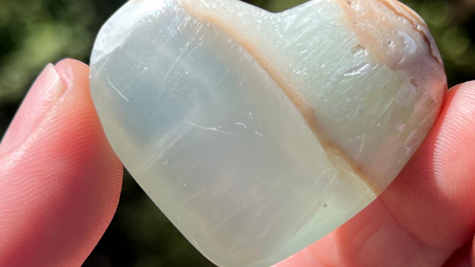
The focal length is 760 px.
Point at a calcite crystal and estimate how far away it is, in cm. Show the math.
Location: (262, 110)
Opposite edges: (99, 116), (440, 107)
Apparent span = √((440 − 99)² + (116 − 107)²) = 341 px
Actual span ≈ 5.2 cm
Distance = focal length × actual span ÷ apparent span = 760 × 5.2 ÷ 341 = 11.6 cm
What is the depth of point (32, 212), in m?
0.111
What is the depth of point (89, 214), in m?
0.115
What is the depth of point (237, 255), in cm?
11.9
